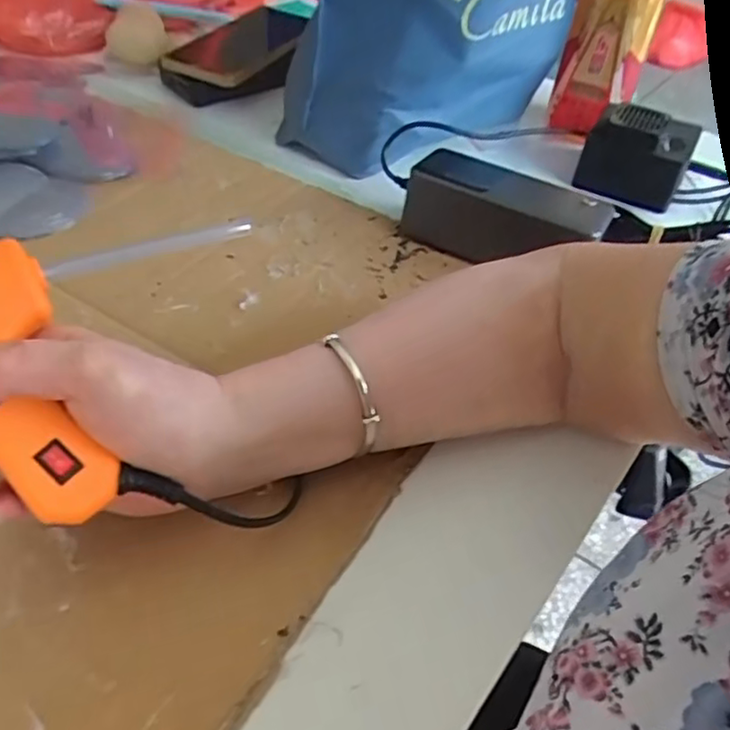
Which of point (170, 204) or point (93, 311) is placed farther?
point (170, 204)

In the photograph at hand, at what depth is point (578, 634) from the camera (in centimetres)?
25.6

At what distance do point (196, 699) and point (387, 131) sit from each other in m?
0.40

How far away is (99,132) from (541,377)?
393 mm

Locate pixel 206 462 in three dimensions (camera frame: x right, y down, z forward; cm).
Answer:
(-6.5, 4.0, 26.9)

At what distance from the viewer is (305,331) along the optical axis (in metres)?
0.40

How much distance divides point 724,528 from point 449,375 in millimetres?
133

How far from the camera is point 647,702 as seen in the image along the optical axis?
221 millimetres

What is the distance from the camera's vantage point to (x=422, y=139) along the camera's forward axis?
524 millimetres

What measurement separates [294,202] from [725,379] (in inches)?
12.91

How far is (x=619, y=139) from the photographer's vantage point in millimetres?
497

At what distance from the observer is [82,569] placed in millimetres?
282

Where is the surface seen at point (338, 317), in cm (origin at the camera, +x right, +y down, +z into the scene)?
(-1.6, -2.9, 40.3)

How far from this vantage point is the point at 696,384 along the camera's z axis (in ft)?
0.89

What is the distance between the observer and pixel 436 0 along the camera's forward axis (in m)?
0.45

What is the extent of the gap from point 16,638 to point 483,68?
46.6cm

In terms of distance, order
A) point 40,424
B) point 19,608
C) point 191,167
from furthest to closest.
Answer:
point 191,167, point 19,608, point 40,424

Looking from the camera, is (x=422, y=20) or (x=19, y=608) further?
(x=422, y=20)

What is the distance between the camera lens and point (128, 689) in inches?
9.89

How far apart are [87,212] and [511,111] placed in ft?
1.23

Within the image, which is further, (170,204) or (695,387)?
(170,204)

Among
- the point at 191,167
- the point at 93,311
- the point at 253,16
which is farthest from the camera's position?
the point at 253,16

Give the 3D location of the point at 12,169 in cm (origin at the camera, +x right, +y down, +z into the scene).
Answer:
(-24.8, -13.8, 46.4)
